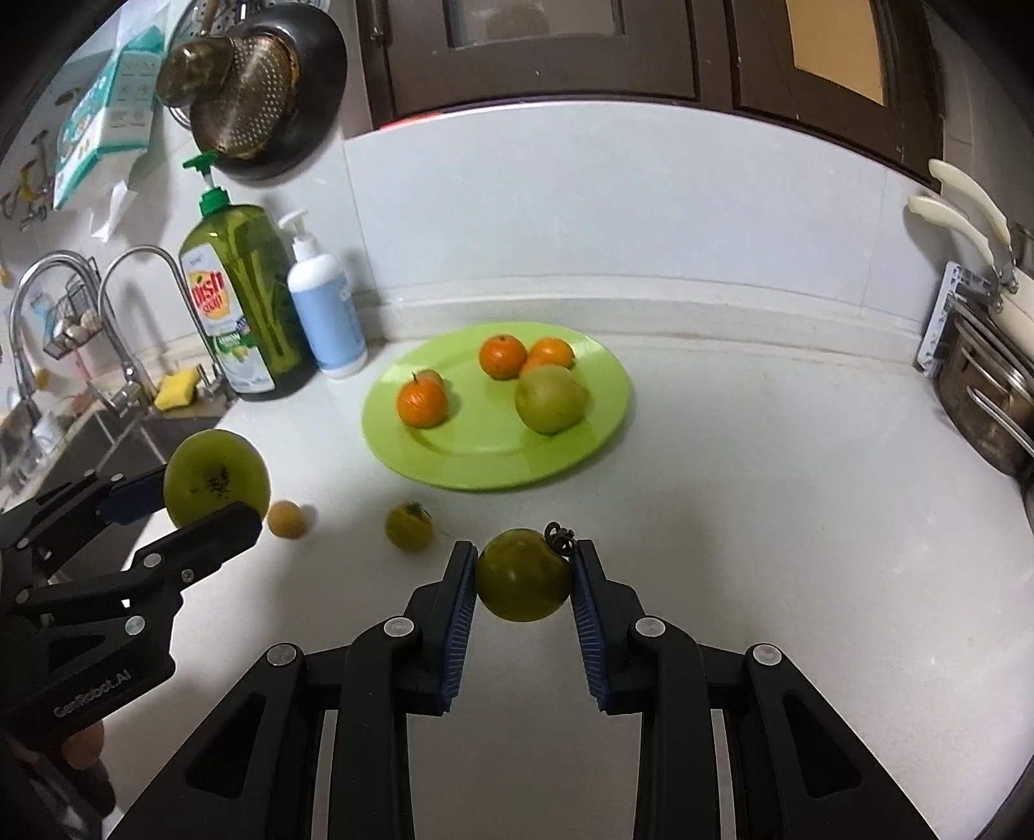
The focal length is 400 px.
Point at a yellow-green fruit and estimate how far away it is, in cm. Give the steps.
Pixel: (522, 579)
Edge pixels: (488, 542), (552, 612)
Span in the image = sqrt((552 - 488)^2 + (612 - 542)^2) = 95 px
Real span: about 2.7 cm
Distance = focal length * real span / span in the image = 400 * 2.7 / 95 = 11.4 cm
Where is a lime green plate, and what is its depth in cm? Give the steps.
Pixel: (483, 447)
Edge pixels: (363, 414), (628, 397)
Span in the image = sqrt((628 - 363)^2 + (414 - 397)^2) = 266 px
Real span: about 21.5 cm
Distance = focal length * real span / span in the image = 400 * 21.5 / 266 = 32.3 cm
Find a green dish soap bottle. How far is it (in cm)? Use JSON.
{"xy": [234, 260], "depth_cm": 27.8}
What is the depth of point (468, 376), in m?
0.365
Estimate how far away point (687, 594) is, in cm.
19.9
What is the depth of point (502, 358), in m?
0.337
